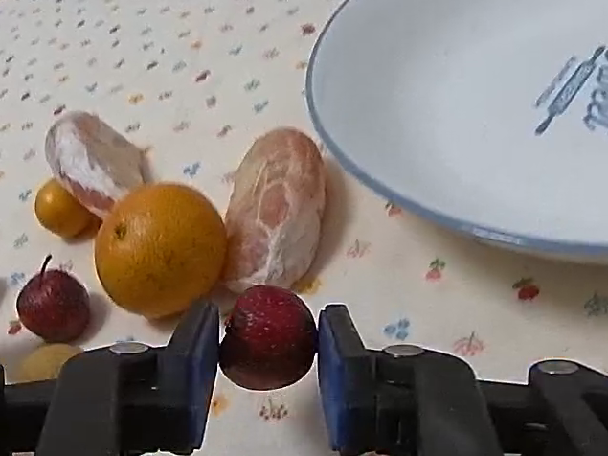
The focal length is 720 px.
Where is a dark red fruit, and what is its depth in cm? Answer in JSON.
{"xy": [267, 338], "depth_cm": 12.8}
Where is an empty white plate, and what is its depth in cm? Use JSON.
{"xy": [444, 12], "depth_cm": 28.0}
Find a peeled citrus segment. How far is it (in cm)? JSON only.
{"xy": [281, 223], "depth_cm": 21.4}
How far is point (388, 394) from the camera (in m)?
0.095
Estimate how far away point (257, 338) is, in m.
0.128
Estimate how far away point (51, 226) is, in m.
0.273
